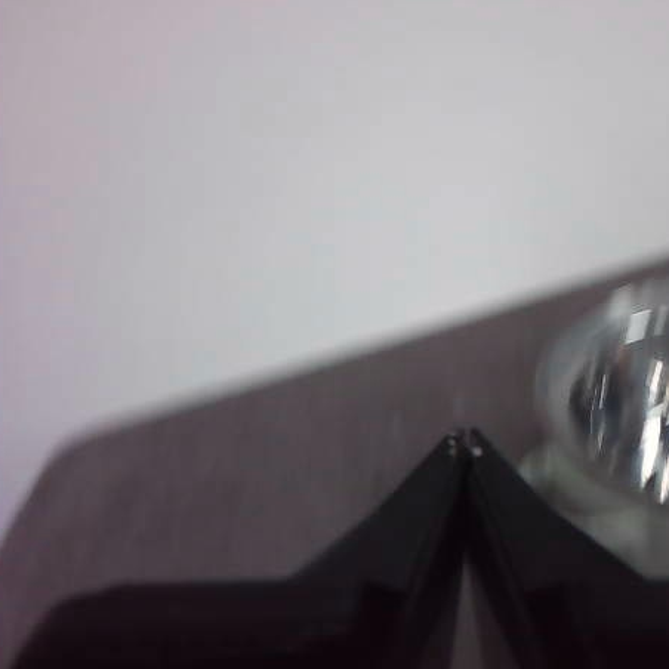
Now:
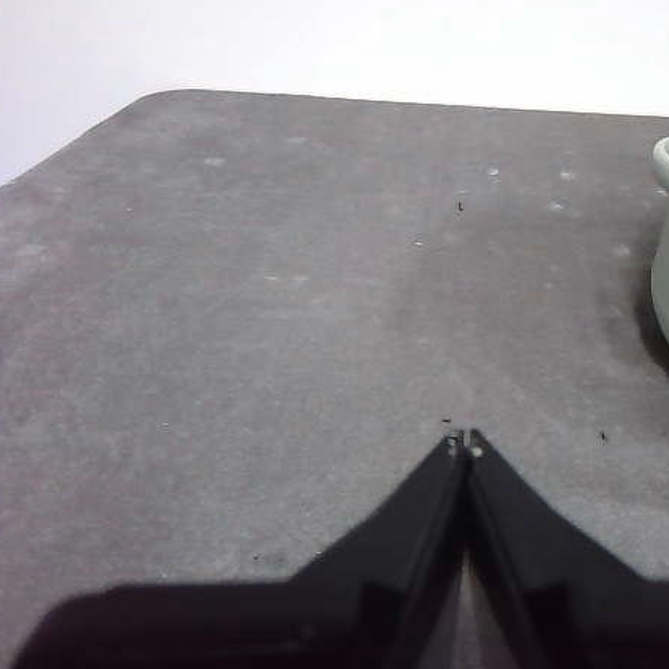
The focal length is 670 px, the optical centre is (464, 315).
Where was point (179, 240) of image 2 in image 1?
hidden
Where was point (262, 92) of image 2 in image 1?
[163, 410]
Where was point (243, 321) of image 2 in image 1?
out of view
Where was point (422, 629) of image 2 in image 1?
on the gripper
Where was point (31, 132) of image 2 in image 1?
out of view
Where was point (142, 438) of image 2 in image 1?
out of view
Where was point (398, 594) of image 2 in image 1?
on the gripper
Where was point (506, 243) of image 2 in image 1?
hidden
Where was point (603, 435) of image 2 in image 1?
out of view
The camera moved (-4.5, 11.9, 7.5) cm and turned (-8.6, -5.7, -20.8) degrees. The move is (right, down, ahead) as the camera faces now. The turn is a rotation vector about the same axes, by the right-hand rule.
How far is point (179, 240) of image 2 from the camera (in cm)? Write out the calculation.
Match in image 1: hidden, so can't triangulate
Estimated depth ≈ 43.7 cm
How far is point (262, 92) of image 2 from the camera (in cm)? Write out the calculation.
Match in image 1: (163, 410)
Lens distortion: small
With the camera's turn undone = (163, 410) rotated by (8.6, 5.7, 20.8) degrees = (243, 212)
Shift in y = 212 − 92 = 120 px
Pixels from centre = 212 − 315 = -103 px
Depth = (focal length × move down − pixels from centre × move ahead) / shift = (670 × 11.9 − (-103) × 7.5) / 120 = (7973 − (-772.5)) / 120 = 8745.5 / 120 = 72.9 cm
